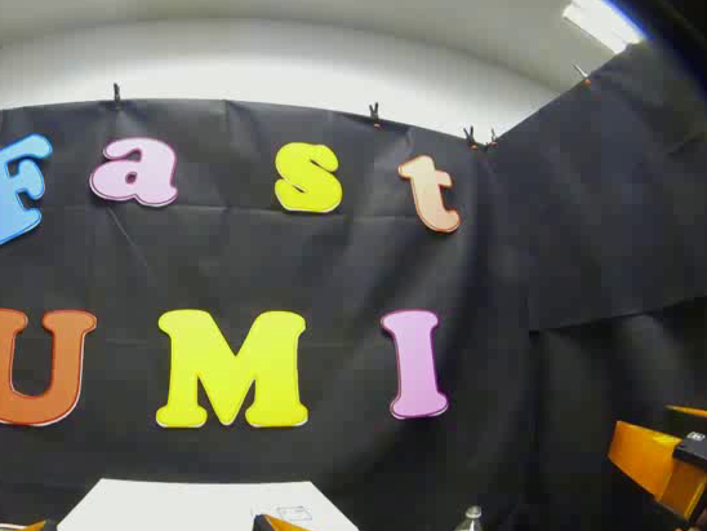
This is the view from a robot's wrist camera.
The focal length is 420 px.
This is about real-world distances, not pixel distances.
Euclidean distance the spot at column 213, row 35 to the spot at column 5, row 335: 162.7 centimeters
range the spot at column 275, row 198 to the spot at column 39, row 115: 71.8 centimeters
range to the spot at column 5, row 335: 61.8 centimeters
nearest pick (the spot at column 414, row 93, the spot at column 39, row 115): the spot at column 39, row 115
